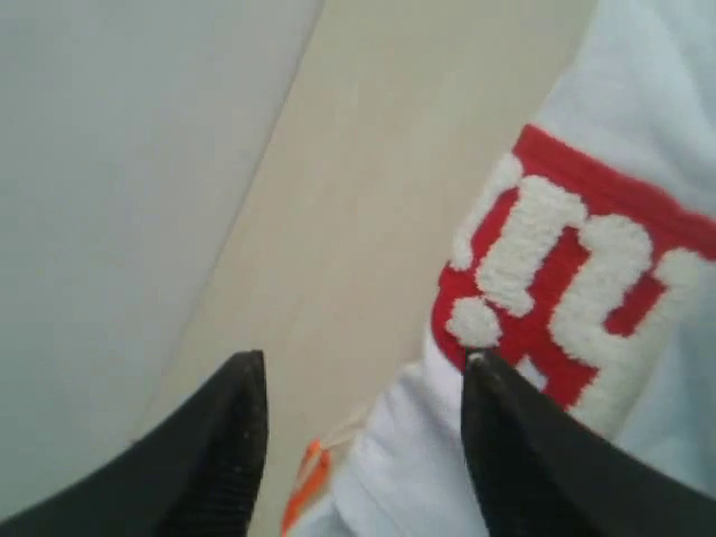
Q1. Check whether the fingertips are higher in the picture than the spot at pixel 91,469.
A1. yes

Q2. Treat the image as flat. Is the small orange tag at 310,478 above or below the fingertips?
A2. below

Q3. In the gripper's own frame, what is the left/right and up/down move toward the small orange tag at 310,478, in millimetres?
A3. 28 millimetres left, then 172 millimetres down

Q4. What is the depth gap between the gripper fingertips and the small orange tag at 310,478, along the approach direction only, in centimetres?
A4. about 15.6 centimetres

